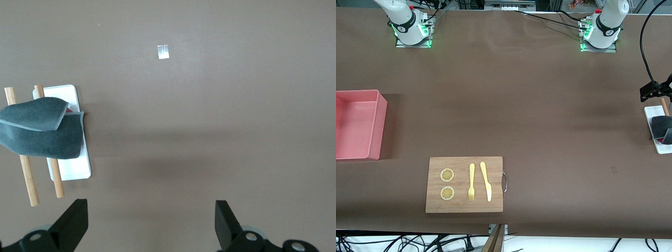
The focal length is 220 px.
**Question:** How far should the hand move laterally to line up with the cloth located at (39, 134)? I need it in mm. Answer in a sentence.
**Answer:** I need to move sideways to line up with the cloth located at (39, 134), and the move is 241 mm to the left.

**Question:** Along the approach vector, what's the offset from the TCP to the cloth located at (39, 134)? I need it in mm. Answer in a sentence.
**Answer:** The forward distance from the fingertips along the approach axis to the cloth located at (39, 134) is 262 mm.

